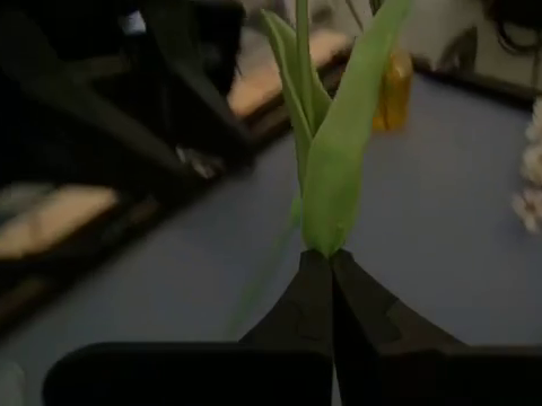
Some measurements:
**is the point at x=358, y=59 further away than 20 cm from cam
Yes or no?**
No.

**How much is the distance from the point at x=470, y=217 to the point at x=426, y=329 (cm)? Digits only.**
32.5

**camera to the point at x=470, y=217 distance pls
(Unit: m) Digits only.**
0.340

